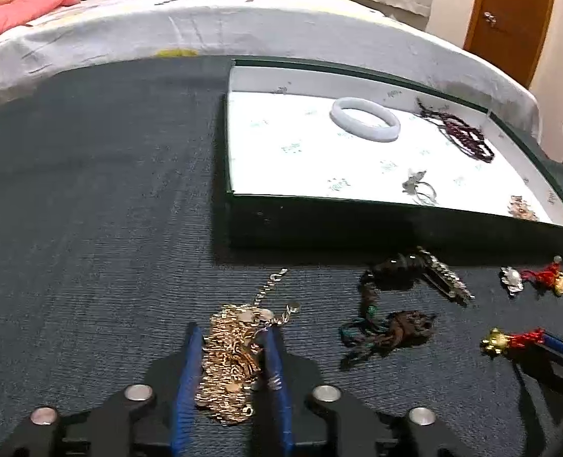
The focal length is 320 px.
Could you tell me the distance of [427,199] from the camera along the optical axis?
21.3 cm

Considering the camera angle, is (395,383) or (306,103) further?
(306,103)

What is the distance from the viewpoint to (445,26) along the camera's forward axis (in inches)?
62.96

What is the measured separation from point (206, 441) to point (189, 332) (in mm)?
43

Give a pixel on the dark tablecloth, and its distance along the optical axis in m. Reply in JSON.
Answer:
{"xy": [29, 259], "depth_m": 0.131}

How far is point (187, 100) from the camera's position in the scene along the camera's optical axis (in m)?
0.273

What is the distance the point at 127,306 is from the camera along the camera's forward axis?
12.5cm

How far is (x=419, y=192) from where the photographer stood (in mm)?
216

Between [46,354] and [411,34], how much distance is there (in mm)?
662

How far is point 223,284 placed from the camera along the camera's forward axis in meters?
0.142

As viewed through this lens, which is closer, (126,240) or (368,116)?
(126,240)

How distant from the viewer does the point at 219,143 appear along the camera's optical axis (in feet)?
0.730

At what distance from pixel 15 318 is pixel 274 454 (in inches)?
5.30

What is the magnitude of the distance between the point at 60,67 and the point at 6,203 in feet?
1.502

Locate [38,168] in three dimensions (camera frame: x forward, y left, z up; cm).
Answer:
(18.3, 18.0, 5.1)

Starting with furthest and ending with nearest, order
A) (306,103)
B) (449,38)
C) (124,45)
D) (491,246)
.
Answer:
(449,38) → (124,45) → (306,103) → (491,246)

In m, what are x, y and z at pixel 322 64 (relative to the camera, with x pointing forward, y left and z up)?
(0.479, -0.078, 0.277)

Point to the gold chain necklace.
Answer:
(228, 360)

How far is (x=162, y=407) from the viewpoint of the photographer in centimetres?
6.7
